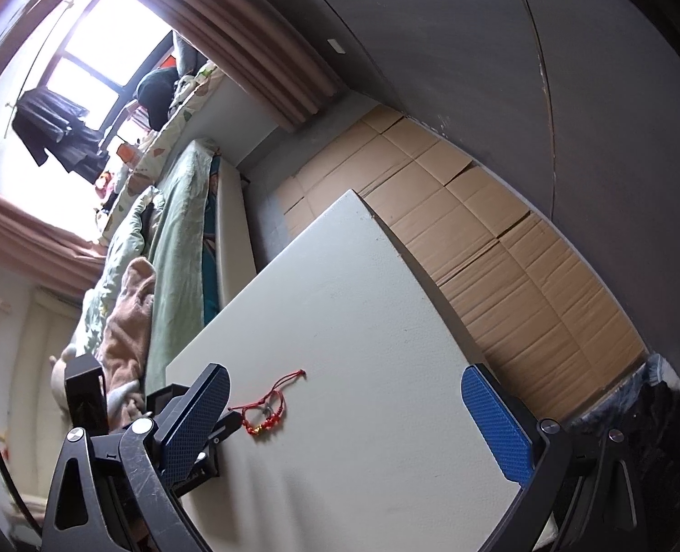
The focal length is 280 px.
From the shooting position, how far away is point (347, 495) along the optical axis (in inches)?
6.63

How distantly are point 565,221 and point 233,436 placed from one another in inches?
28.59

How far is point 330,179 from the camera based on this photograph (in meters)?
1.117

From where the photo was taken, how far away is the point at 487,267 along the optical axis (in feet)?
1.982

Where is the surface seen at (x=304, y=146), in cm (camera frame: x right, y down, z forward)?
(-18.9, -69.4, 137.9)

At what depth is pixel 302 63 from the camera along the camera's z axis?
3.847 ft

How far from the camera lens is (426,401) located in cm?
16.9

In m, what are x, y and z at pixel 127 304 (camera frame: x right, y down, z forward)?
(-0.537, 0.065, 0.554)

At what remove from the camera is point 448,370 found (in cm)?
16.8

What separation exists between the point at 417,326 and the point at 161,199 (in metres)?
1.185

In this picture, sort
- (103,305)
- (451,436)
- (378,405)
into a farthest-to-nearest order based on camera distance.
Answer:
(103,305)
(378,405)
(451,436)

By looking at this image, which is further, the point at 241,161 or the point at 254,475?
the point at 241,161

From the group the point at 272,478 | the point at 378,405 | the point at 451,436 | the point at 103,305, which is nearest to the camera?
the point at 451,436

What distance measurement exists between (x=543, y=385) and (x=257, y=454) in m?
0.537

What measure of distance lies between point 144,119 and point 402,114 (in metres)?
2.067

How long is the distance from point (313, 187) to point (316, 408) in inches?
42.18

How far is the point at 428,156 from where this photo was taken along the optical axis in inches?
33.62

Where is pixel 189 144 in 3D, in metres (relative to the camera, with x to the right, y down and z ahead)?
(-0.861, -0.761, 1.310)

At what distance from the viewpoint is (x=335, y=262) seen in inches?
10.64

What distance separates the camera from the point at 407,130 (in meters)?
0.965

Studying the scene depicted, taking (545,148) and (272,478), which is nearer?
(272,478)

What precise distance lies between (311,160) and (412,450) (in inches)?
51.75

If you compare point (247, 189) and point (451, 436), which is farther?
point (247, 189)
